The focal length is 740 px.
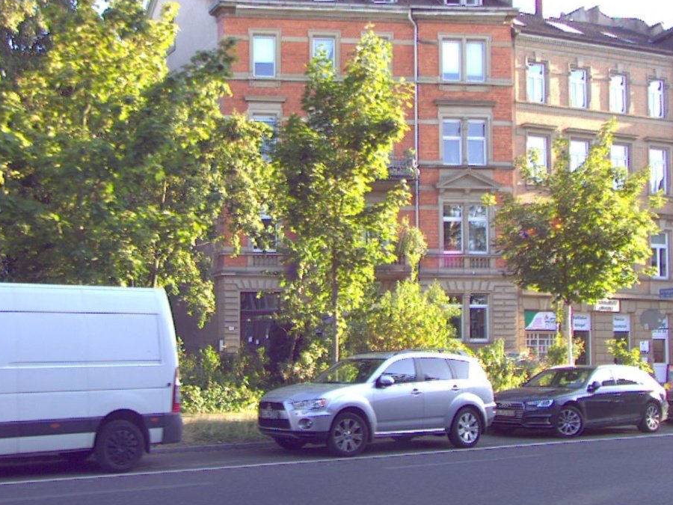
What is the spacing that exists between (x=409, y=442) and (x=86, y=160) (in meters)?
7.18

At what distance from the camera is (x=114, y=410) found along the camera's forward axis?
9.55 meters

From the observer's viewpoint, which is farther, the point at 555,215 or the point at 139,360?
the point at 555,215

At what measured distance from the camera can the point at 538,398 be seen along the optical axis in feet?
51.2

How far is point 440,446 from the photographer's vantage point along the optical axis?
12.5 m

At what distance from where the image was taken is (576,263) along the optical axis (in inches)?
806

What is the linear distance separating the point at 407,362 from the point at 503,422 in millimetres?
4801

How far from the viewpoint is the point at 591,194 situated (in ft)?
65.2

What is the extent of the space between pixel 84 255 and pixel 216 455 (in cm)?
385

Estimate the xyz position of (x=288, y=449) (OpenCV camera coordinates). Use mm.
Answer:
(-769, 3032, 11688)

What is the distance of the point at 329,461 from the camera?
1026 centimetres

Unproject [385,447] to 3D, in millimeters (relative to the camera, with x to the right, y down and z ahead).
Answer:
(789, 3088, 12285)

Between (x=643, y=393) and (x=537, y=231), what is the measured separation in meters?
4.59

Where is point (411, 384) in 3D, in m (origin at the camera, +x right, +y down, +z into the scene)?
(1.25, 2.18, 12.89)

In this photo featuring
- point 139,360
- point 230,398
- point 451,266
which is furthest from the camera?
point 451,266

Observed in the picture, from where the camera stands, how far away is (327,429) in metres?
11.5

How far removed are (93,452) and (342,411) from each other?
4.18m

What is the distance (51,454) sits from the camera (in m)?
10.3

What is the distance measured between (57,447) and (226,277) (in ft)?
70.4

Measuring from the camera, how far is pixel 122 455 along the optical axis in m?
9.42

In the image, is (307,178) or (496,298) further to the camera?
(496,298)

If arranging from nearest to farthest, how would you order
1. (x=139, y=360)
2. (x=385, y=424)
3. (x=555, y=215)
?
(x=139, y=360) → (x=385, y=424) → (x=555, y=215)

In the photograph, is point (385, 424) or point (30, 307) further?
point (385, 424)
